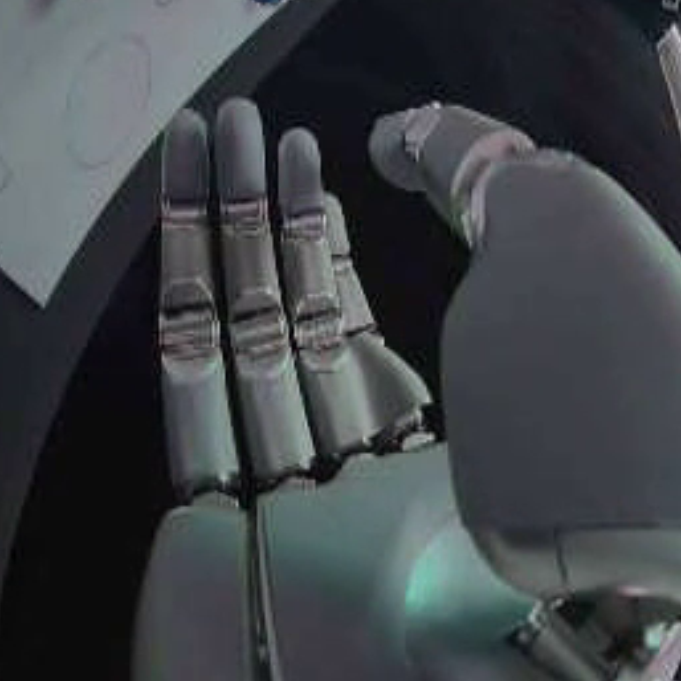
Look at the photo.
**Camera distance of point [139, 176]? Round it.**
Roughly 23 centimetres

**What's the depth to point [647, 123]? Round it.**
Roughly 110 centimetres

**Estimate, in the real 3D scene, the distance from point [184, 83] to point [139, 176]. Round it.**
Roughly 6 centimetres

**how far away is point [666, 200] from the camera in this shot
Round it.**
Roughly 100 centimetres

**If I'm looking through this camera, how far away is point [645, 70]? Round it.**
Roughly 125 centimetres

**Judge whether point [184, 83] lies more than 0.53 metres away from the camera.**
No

